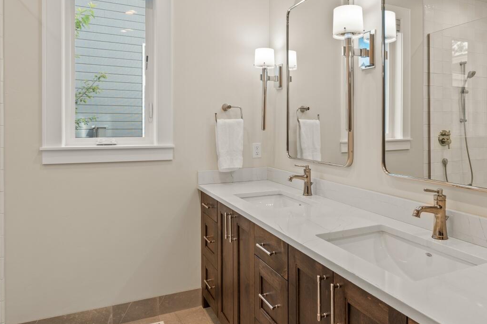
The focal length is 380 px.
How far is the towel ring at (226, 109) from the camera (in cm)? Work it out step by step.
Edges: (214, 114), (243, 110)
True size ~ 21.6 cm
Size in the image = sqrt((243 - 214)**2 + (114 - 110)**2) = 29 px
Depth = focal length * true size / size in the image = 380 * 21.6 / 29 = 283.0 cm
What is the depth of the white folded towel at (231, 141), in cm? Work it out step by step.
Edges: (229, 119), (229, 171)
True size ~ 39.3 cm
Size in the image = 171 - 119 = 52 px
Depth = focal length * true size / size in the image = 380 * 39.3 / 52 = 287.2 cm
